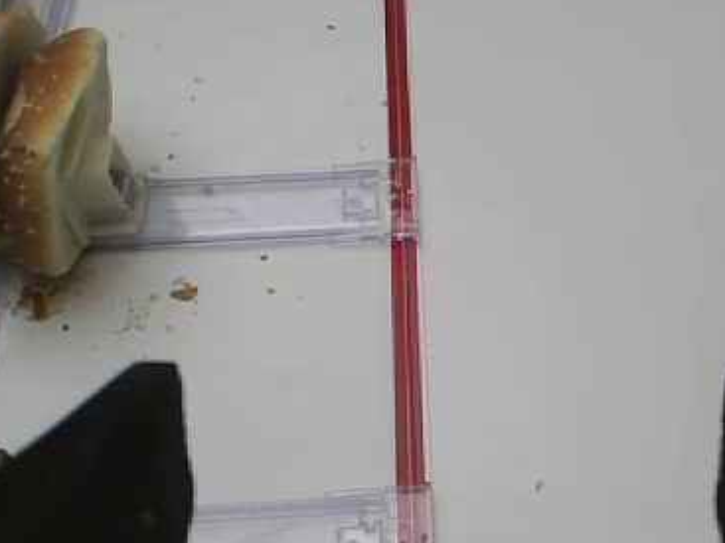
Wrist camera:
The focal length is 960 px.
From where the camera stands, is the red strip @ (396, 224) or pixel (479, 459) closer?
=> pixel (479, 459)
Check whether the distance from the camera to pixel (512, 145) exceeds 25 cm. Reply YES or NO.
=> YES
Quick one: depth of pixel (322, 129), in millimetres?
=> 431 mm
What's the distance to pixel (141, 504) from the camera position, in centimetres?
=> 10.9 cm
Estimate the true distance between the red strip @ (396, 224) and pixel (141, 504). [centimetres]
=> 29.8 cm
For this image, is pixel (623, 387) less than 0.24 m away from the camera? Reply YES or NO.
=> NO
